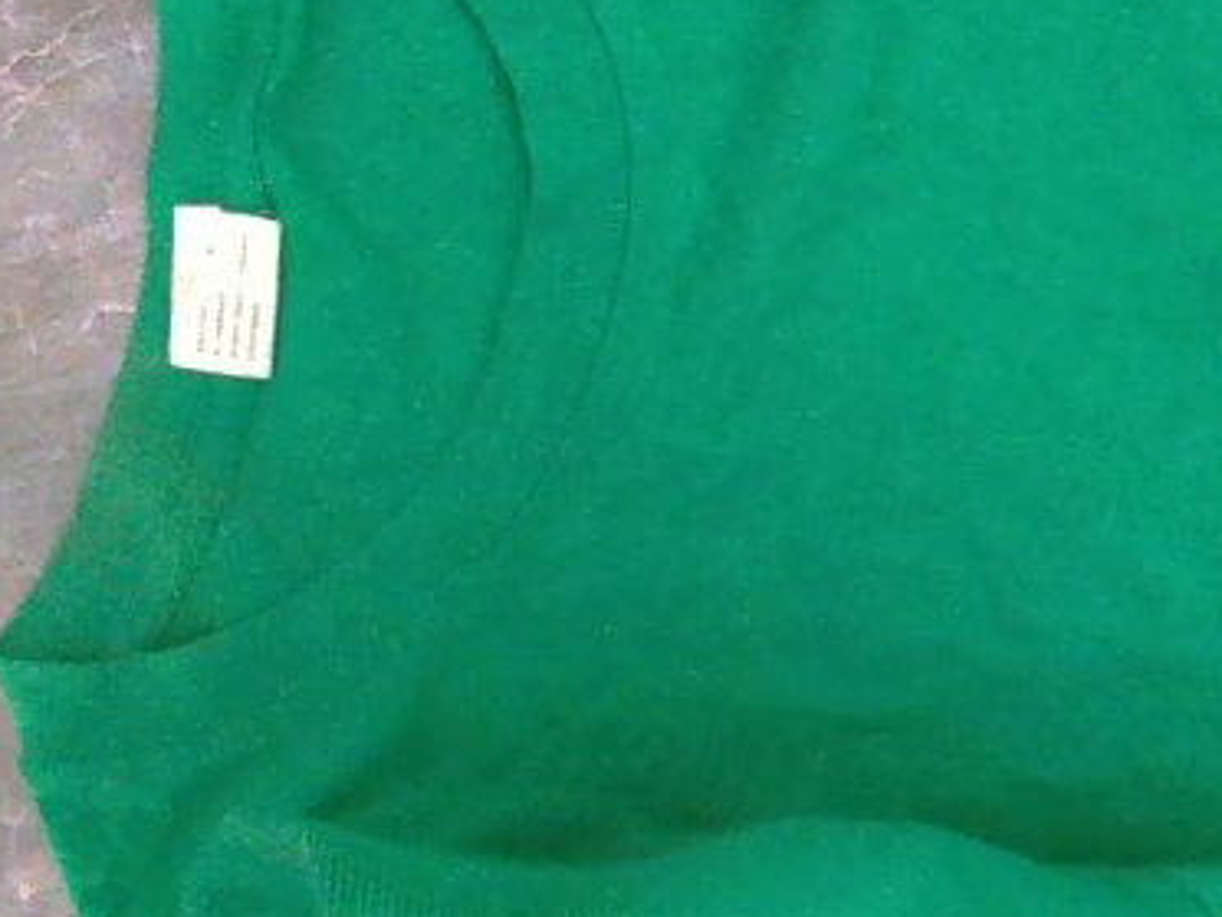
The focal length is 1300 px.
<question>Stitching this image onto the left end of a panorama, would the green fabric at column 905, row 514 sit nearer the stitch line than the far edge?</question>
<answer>Yes.</answer>
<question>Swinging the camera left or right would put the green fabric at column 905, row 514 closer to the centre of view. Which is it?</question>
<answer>Right.</answer>
